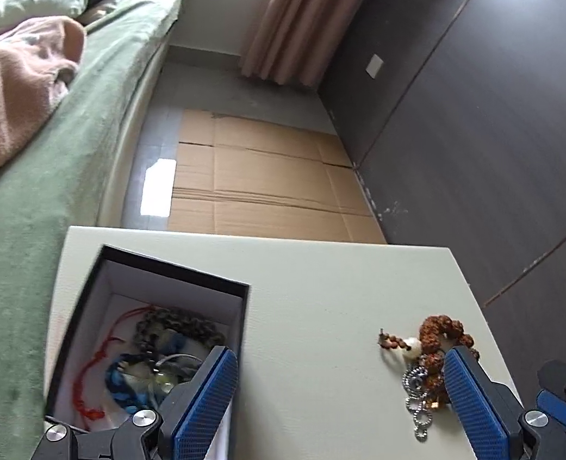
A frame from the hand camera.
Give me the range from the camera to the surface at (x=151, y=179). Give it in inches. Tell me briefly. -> The range from the camera to the surface at (x=151, y=179) is 37.1 inches.
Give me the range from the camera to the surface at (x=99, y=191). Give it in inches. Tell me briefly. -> The range from the camera to the surface at (x=99, y=191) is 16.1 inches.
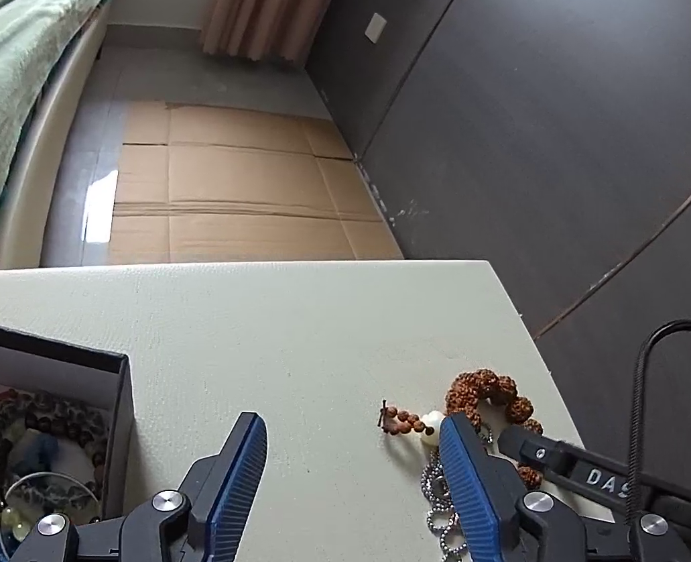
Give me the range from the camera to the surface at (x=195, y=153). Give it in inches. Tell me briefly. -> The range from the camera to the surface at (x=195, y=153) is 38.9 inches.
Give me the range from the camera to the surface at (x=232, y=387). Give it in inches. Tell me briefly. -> The range from the camera to the surface at (x=232, y=387) is 7.9 inches.
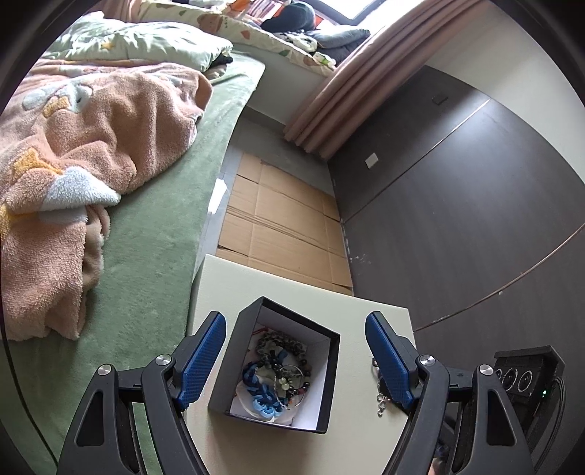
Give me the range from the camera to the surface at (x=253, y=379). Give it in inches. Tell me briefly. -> The range from the camera to the surface at (x=253, y=379) is 7.4 inches.
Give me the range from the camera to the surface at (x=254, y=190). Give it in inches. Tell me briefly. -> The range from the camera to the surface at (x=254, y=190) is 41.7 inches.
